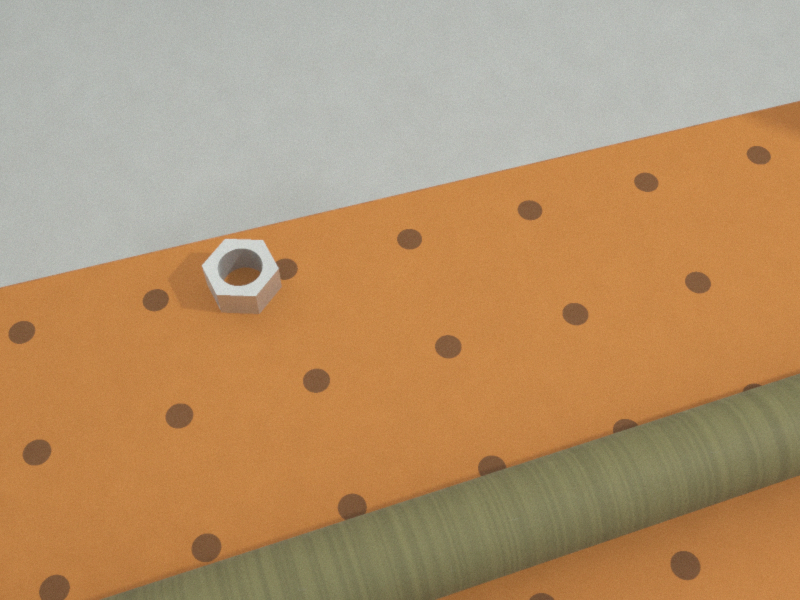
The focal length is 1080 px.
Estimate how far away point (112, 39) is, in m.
1.595
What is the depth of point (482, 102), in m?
1.533
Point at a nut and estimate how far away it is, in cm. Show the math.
Pixel: (237, 259)
Edges: (225, 240), (260, 312)
Apparent size = √((260 − 225)² + (312 − 240)²) = 80 px
Real size ≈ 2.4 cm
Distance from the camera = focal length × real size / apparent size = 1080 × 2.4 / 80 = 32.4 cm
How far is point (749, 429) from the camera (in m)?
0.268
